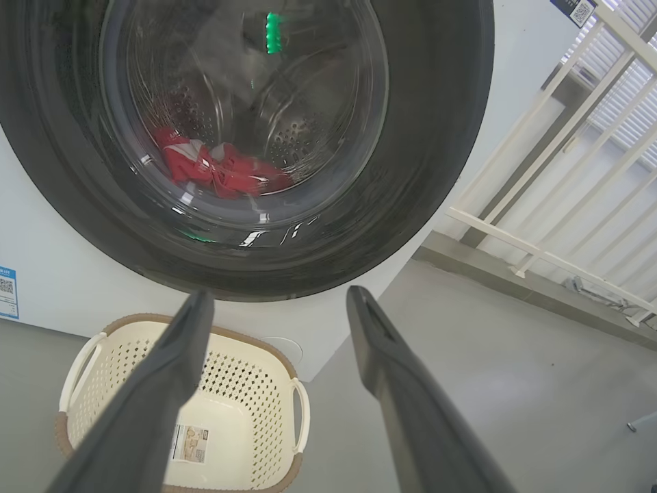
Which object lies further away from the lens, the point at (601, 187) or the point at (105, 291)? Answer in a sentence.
Of the point at (601, 187) and the point at (105, 291), the one farther from the camera is the point at (601, 187).
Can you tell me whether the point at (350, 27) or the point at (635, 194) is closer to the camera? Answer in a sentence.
Of the point at (350, 27) and the point at (635, 194), the lower depth value goes to the point at (350, 27).
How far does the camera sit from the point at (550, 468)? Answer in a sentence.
Looking through the camera, the point at (550, 468) is about 84.7cm away.
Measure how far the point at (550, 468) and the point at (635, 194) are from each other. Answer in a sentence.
The segment joining the point at (550, 468) and the point at (635, 194) has a length of 129.3cm.
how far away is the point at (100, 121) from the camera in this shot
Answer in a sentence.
Relative to the camera, the point at (100, 121) sits at a depth of 32.6cm.
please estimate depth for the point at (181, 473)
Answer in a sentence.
Along the camera's viewing axis, the point at (181, 473) is 44.2cm out.
